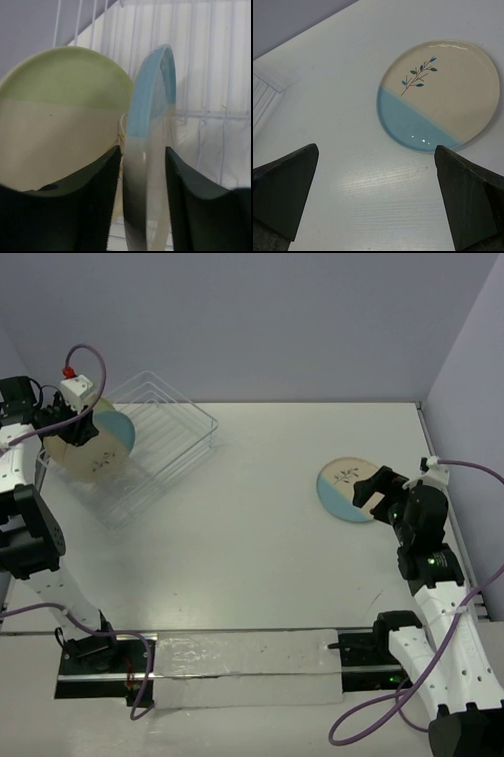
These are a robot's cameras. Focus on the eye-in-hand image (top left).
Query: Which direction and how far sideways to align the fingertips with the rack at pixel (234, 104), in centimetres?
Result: Right 13 centimetres
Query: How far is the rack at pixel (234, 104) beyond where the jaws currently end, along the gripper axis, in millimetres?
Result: 141 millimetres
